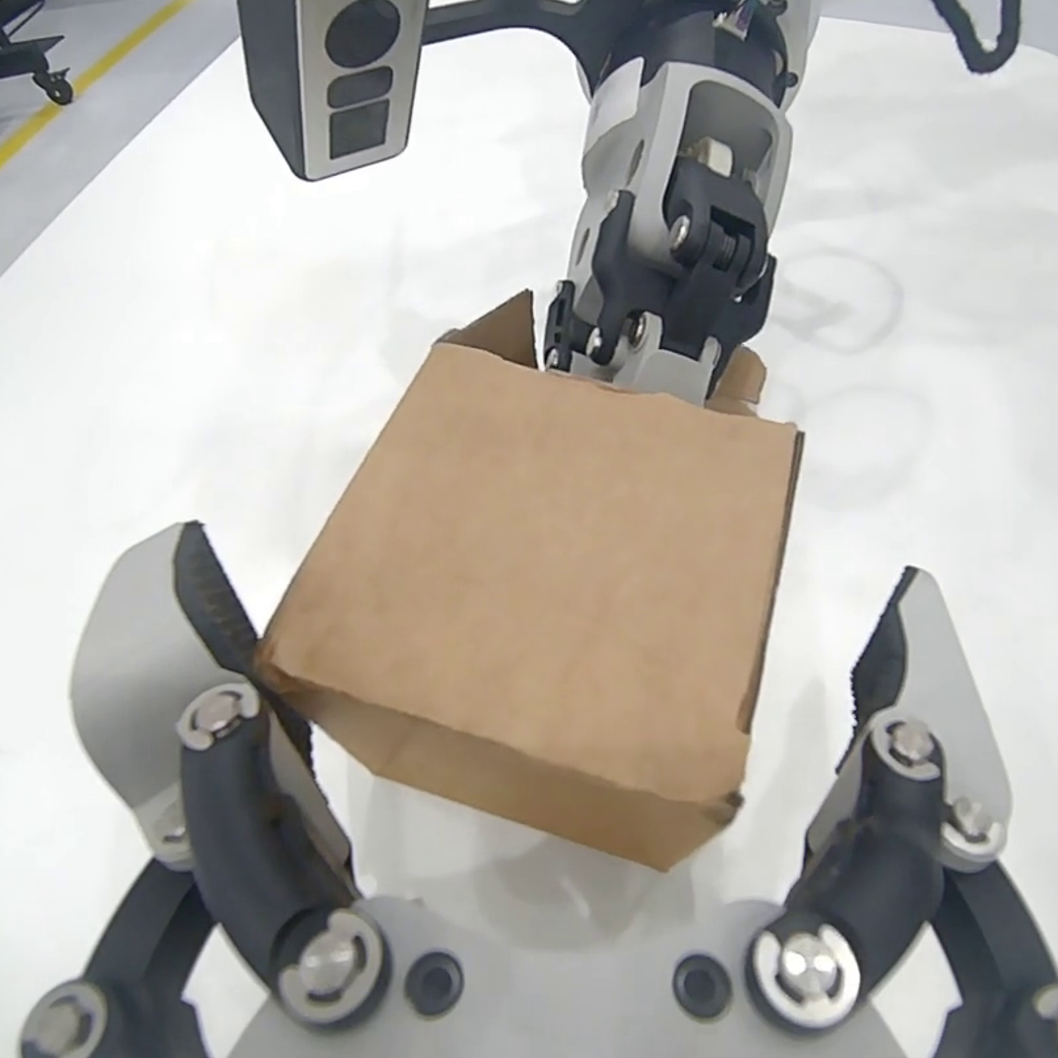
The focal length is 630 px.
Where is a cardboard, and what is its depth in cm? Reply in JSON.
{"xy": [528, 611], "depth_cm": 9.7}
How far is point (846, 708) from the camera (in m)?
0.176
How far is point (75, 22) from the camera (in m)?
2.222
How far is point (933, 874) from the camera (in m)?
0.073
